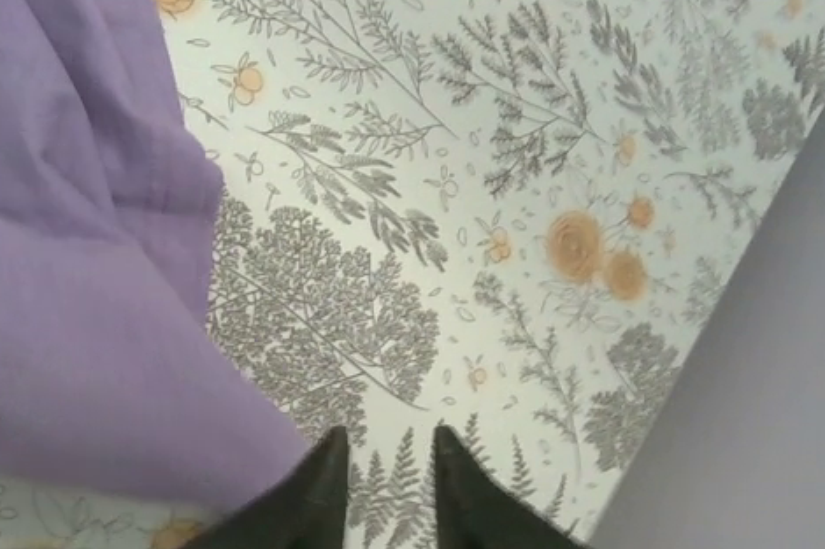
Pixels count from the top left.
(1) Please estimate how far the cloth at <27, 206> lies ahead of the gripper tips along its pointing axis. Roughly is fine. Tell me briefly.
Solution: Along the tool axis, the cloth at <27, 206> sits beyond the tool tip by 4 in.
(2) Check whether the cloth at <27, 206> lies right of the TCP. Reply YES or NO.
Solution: NO
